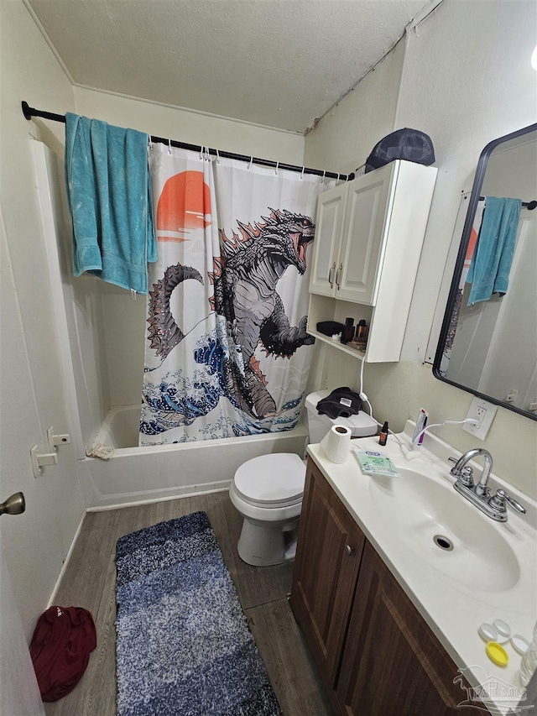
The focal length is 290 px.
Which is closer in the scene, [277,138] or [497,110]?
[497,110]

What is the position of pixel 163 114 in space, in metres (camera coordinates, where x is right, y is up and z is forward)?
(-0.72, 1.66, 1.96)

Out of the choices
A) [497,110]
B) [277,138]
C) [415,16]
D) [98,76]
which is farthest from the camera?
[277,138]

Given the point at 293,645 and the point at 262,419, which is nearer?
the point at 293,645

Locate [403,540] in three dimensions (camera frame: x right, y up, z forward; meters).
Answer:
(0.35, -0.48, 0.75)

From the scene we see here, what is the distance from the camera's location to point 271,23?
4.07 ft

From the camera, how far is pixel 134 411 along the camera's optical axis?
2.39 m

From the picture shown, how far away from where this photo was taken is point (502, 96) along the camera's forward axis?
898 mm

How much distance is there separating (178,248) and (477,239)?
4.51 feet

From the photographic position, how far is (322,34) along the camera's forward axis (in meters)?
1.28

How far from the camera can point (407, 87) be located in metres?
1.26

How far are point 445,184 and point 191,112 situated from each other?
1828mm

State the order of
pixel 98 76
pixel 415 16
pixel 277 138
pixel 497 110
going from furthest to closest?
pixel 277 138 → pixel 98 76 → pixel 415 16 → pixel 497 110

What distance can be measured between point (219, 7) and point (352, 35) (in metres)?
0.59

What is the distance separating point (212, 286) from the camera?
5.53ft

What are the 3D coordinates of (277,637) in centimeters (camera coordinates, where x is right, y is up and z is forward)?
(4, -119, 123)

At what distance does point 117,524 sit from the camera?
171 centimetres

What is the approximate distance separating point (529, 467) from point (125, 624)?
5.41ft

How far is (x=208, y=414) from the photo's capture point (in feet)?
6.30

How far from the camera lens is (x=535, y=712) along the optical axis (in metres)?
0.39

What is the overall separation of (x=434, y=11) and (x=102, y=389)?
2.67 m

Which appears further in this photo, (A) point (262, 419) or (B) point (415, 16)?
(A) point (262, 419)

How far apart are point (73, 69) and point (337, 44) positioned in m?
1.47
